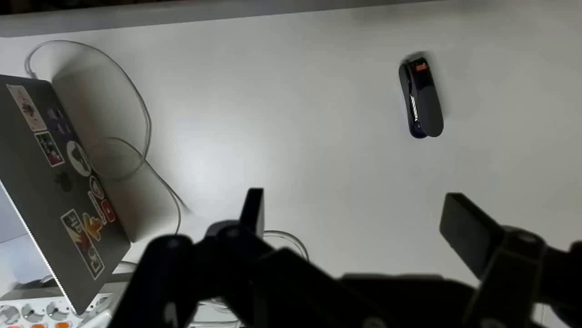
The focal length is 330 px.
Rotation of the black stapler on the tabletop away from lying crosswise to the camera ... 73°
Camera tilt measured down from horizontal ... 76°
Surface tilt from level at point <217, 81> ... 0°
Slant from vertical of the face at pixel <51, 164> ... 8°
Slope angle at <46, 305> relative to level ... 1°
